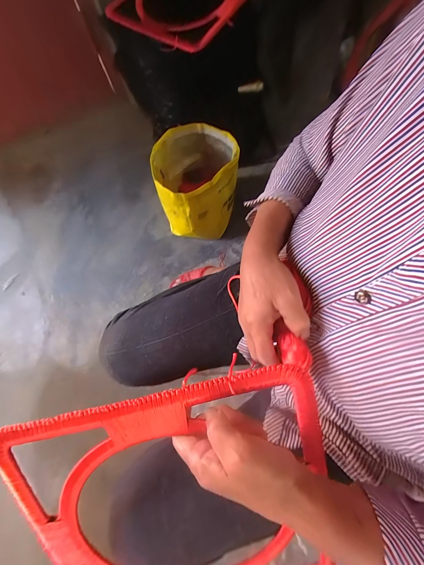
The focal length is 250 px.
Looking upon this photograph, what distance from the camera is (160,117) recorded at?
75.8cm

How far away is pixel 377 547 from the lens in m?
0.184

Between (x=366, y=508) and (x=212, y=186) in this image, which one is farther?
(x=212, y=186)

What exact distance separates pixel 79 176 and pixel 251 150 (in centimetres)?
66.1

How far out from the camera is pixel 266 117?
2.873 feet

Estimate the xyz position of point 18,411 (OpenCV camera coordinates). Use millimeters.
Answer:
(-572, 382, 724)

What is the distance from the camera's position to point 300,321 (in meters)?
0.264

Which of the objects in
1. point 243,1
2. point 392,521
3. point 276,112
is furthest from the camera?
point 276,112

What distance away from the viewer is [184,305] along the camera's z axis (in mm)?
402

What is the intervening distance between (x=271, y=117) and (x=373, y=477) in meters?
1.024

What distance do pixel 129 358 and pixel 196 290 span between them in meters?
0.154

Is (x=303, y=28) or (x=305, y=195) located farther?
(x=303, y=28)

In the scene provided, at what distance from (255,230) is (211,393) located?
20.3 centimetres

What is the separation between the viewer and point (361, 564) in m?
0.183

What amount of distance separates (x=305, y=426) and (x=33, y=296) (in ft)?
3.015

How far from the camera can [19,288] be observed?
2.851ft

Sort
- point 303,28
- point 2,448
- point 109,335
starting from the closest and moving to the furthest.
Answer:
point 2,448 < point 109,335 < point 303,28

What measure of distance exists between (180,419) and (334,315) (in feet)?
0.629

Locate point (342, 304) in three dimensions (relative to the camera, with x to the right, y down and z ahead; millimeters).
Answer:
(135, 22, 255)

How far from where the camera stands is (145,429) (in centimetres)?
24.0

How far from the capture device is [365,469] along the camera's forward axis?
0.955 ft

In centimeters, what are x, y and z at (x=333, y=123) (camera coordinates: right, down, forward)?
(14.5, -18.9, 29.1)

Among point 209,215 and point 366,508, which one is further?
point 209,215
